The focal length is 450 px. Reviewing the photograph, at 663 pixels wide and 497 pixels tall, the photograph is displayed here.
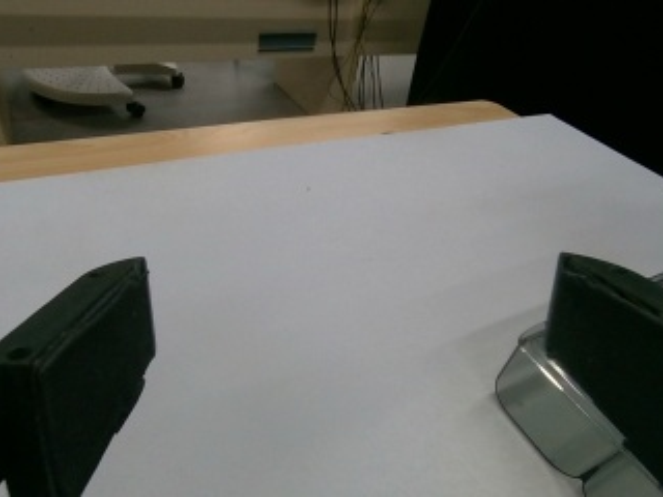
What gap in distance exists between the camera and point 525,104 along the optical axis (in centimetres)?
117.2

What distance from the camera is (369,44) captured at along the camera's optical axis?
1.60m

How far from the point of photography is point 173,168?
385 mm

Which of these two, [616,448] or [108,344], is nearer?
[108,344]

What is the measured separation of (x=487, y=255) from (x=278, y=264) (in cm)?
17.1

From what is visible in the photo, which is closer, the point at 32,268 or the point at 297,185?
the point at 32,268

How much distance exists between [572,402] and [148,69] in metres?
2.02

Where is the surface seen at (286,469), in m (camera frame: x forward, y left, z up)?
(0.212, 0.021, -0.105)

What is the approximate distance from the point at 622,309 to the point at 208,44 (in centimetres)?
148.9

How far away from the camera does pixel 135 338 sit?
83mm

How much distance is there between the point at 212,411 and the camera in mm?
227

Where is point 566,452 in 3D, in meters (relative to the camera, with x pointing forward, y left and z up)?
(0.229, -0.116, -0.101)

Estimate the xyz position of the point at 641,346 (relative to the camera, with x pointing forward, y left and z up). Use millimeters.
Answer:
(75, -50, -16)

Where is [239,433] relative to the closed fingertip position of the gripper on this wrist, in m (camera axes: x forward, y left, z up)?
(0.107, 0.048, -0.085)

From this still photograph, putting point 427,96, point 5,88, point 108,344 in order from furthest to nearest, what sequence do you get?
point 5,88
point 427,96
point 108,344

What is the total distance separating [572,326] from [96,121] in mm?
1800

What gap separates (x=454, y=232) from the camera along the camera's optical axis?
0.39 meters

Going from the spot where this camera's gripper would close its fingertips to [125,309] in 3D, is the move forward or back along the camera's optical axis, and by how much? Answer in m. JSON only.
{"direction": "back", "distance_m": 0.036}

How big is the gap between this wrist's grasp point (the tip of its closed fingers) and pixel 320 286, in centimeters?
19.6

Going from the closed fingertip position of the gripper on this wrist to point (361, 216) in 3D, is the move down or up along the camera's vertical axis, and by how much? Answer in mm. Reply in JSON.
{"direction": "up", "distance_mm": 34}

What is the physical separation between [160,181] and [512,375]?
29.6 centimetres

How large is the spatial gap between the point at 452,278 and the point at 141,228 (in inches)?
9.14

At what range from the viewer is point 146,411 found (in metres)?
0.22

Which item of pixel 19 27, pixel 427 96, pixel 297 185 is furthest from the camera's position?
pixel 427 96

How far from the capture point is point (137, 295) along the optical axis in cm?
8.3

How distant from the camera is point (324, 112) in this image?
5.896ft

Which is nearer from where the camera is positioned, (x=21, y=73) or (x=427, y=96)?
(x=427, y=96)
